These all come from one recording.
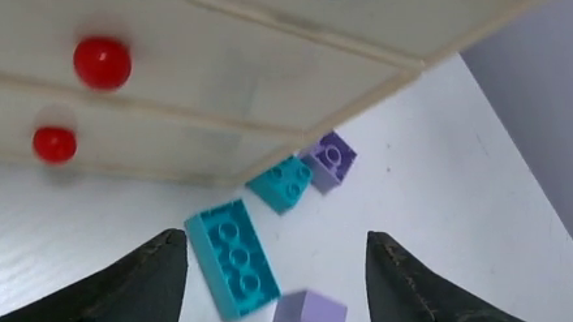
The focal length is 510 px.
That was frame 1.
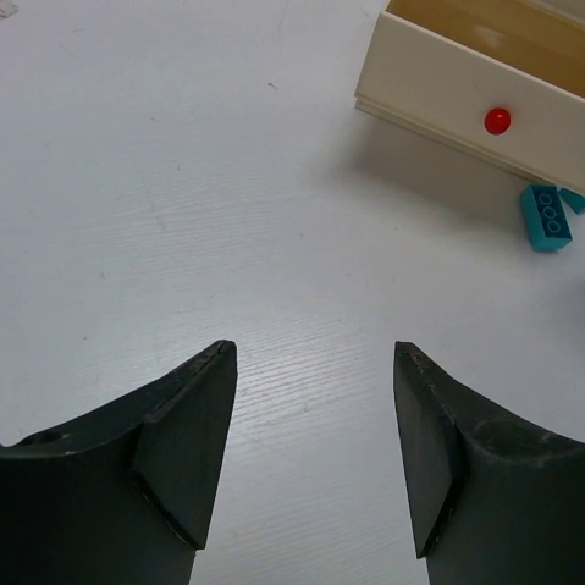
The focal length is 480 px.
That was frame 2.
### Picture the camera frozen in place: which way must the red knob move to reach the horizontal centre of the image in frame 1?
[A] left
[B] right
B

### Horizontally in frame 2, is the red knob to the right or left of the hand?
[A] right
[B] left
A

